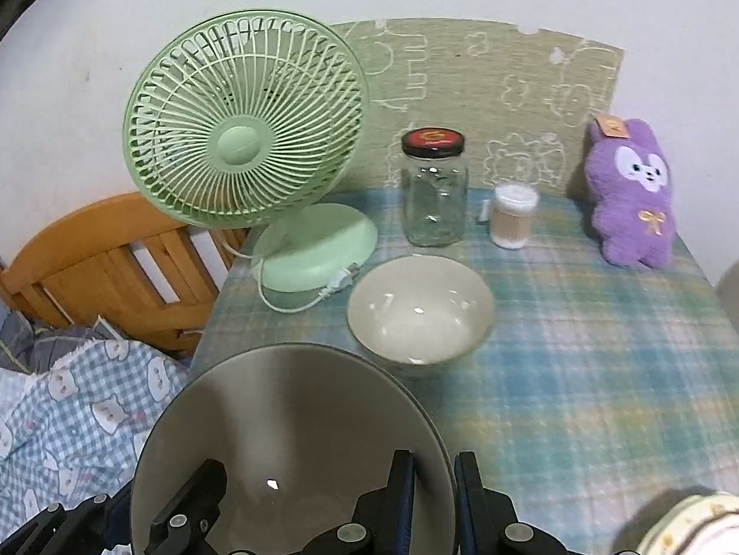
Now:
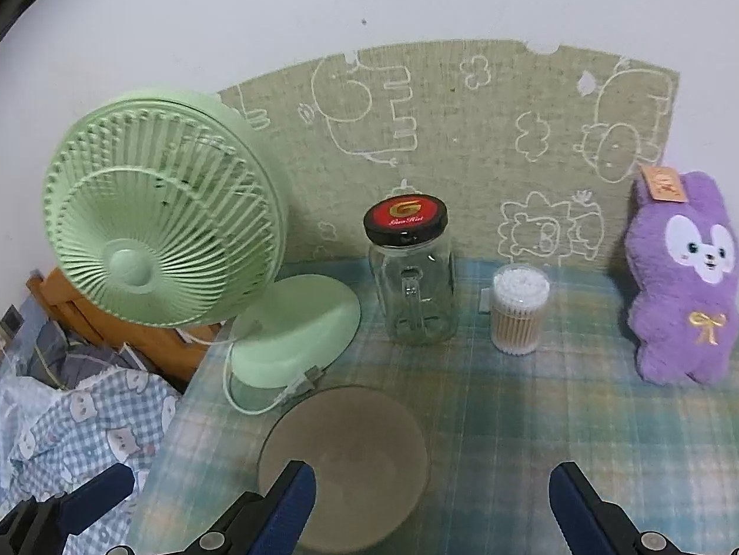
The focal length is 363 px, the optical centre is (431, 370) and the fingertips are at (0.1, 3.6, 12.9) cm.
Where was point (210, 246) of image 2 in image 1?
[319, 129]
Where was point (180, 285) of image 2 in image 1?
[279, 163]
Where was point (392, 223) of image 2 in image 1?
[427, 143]
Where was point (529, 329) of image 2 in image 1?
[524, 227]
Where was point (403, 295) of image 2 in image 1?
[435, 198]
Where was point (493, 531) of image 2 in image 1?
[534, 363]
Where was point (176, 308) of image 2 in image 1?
[262, 190]
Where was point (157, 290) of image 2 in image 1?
[256, 169]
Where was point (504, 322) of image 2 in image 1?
[505, 222]
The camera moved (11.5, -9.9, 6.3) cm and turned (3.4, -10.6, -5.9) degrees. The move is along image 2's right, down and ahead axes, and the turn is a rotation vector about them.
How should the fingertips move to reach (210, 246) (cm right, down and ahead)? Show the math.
Match in image 1: (319, 129)
Lens distortion: too large to triangulate
Depth by eye ≈ 18.8 cm
Right of the camera ≈ -14.0 cm
Down from the camera ≈ -7.8 cm
Offset = (right, down, depth) - fingertips = (-14.0, -7.8, 18.8) - (0.1, 3.6, 12.9) = (-14.1, -11.4, 5.9) cm
Between the fingers? no
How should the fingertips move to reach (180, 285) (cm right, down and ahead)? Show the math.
Match in image 1: (279, 163)
Lens distortion: too large to triangulate
Depth by eye ≈ 20.2 cm
Right of the camera ≈ -17.4 cm
Down from the camera ≈ -5.9 cm
Offset = (right, down, depth) - fingertips = (-17.4, -5.9, 20.2) - (0.1, 3.6, 12.9) = (-17.5, -9.5, 7.3) cm
Between the fingers? no
